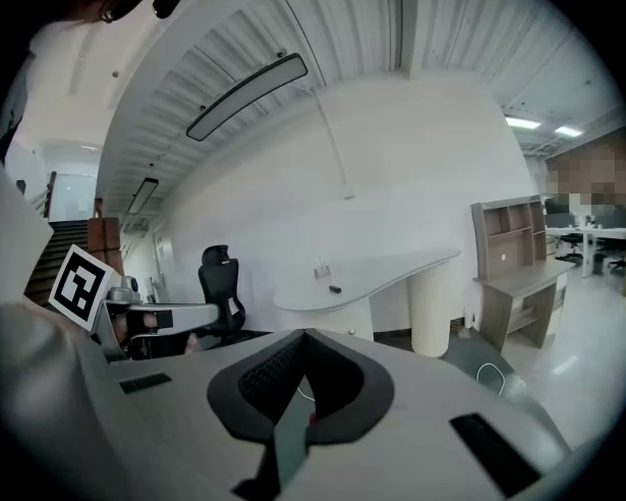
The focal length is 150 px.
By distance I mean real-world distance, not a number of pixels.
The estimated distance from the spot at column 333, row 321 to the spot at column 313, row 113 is 1.75 m.
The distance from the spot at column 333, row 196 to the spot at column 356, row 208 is 0.22 m.
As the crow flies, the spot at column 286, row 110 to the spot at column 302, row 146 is 0.55 m.
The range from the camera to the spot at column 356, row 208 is 1.19 m.
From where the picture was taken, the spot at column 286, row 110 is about 1.29 m away.
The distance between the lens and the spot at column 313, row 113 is 1.22 m.
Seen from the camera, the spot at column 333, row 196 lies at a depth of 1.24 m.
